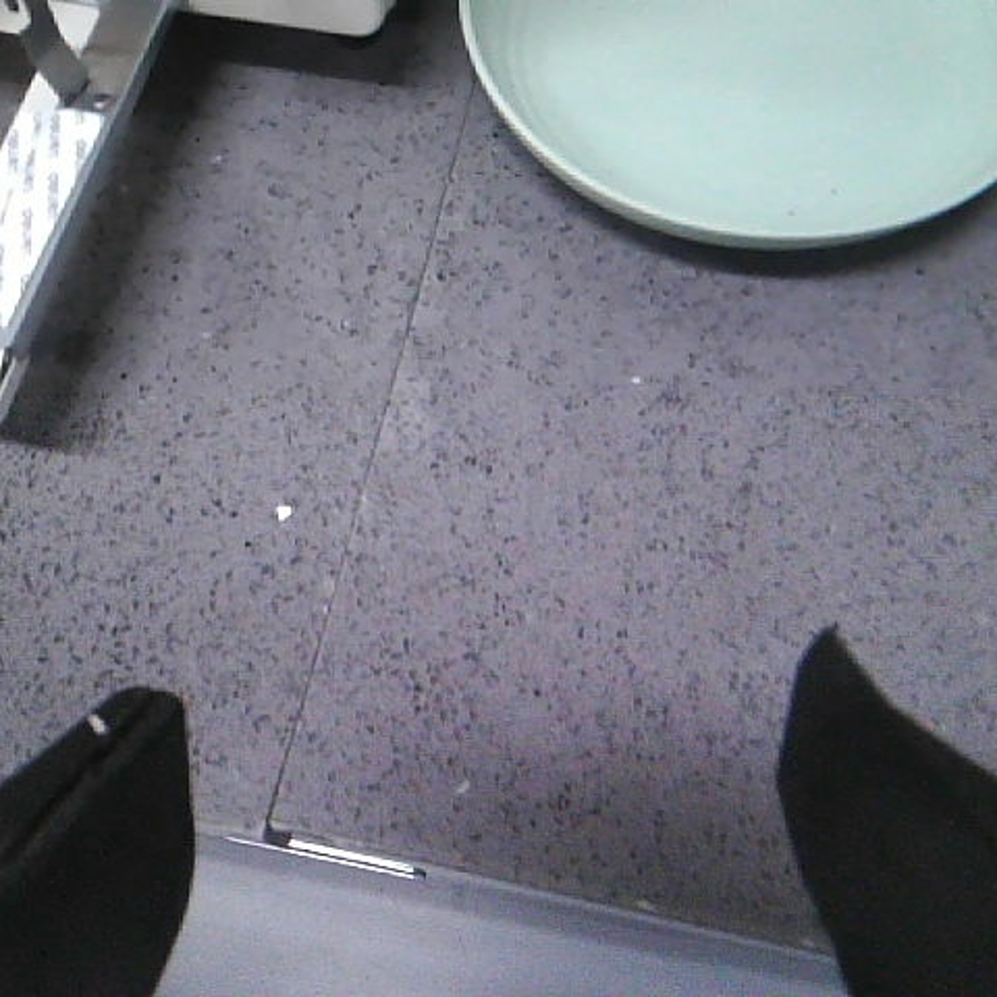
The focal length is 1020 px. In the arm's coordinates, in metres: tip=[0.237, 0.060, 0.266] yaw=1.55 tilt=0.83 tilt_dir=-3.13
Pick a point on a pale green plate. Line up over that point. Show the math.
Pale green plate: at (769, 104)
Going straight down, the gripper lands at: (504, 884)
Gap right in the picture ≈ 0.097 m
Gap up in the picture ≈ 0.244 m
Picture right, in the arm's axes = (cos(yaw), sin(yaw)) = (cos(1.55), sin(1.55)) = (0.021, 1.000)
Picture up, in the arm's axes = (-sin(yaw), cos(yaw)) = (-1.000, 0.021)
Move = gap right × picture right + gap up × picture up = 0.097 × (0.021, 1.000) + 0.244 × (-1.000, 0.021) = (-0.242, 0.102) m
New position = tip + move = (0.237, 0.060) + (-0.242, 0.102) = (-0.005, 0.162) m
Length of the move = √((-0.242)² + 0.102²) = 0.263 m
Already lined up (within 0.02 m)? 0.263 ≥ 0.02, so no
